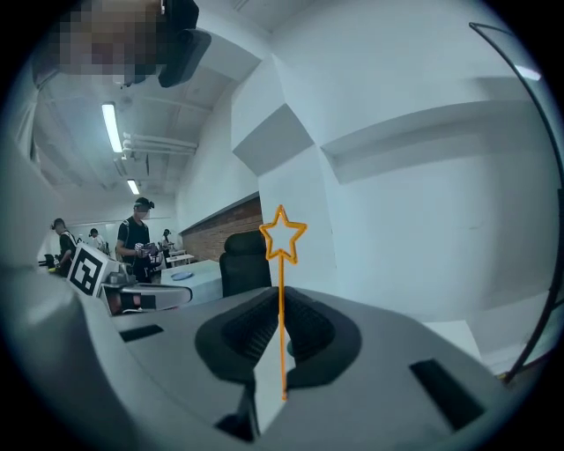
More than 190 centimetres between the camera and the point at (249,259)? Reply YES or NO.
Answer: NO
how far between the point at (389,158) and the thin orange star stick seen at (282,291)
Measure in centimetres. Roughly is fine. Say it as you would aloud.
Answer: sixty-eight centimetres
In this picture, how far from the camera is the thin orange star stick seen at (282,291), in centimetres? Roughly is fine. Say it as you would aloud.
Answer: ten centimetres
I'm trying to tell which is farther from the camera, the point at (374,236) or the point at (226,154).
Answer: the point at (226,154)
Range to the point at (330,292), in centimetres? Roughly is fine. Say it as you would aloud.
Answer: fifty centimetres
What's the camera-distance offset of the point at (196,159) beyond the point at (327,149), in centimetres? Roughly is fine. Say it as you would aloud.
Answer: one hundred forty-four centimetres
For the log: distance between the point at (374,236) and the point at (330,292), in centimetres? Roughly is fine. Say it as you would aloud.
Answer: thirty-two centimetres
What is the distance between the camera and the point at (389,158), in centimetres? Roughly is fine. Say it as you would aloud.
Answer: forty-six centimetres
